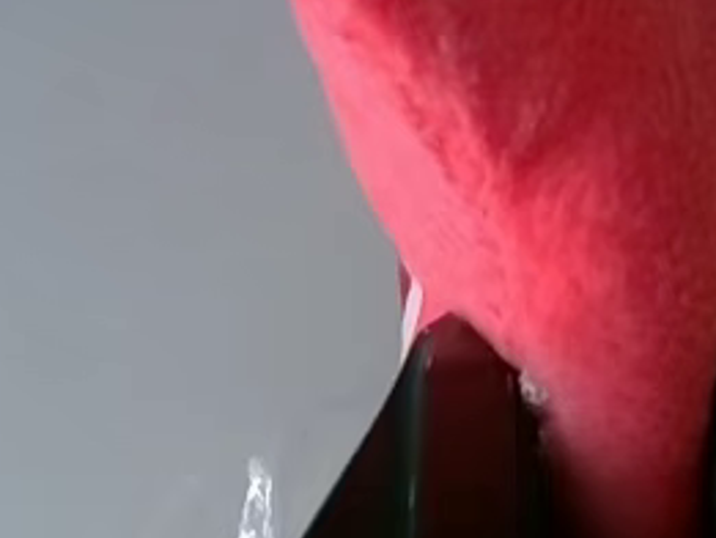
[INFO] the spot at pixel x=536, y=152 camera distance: 0.064 metres
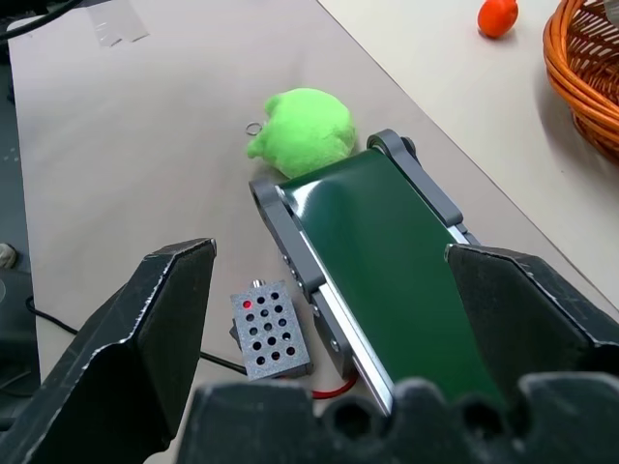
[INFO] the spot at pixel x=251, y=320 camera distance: 0.259 metres
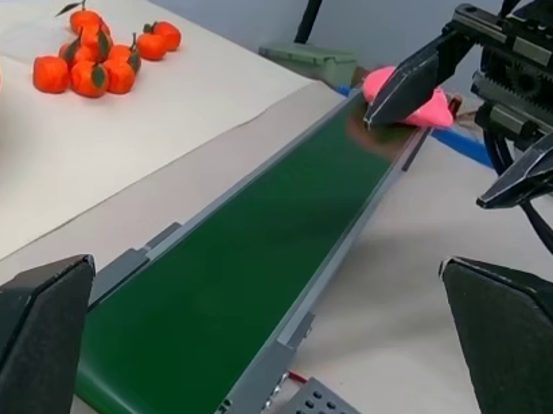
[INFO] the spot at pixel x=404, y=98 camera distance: 0.258 metres
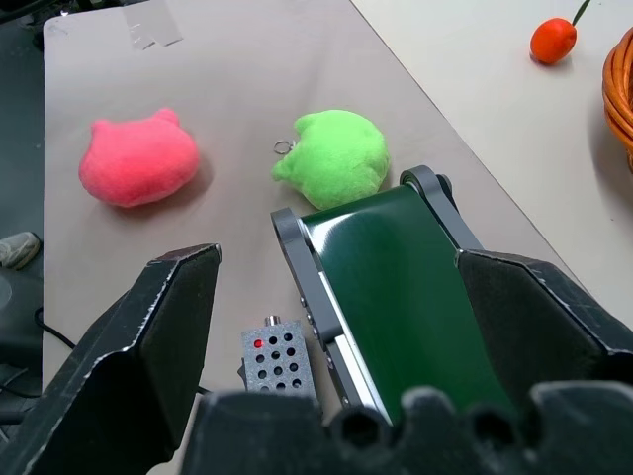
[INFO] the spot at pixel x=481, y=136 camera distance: 0.373 metres
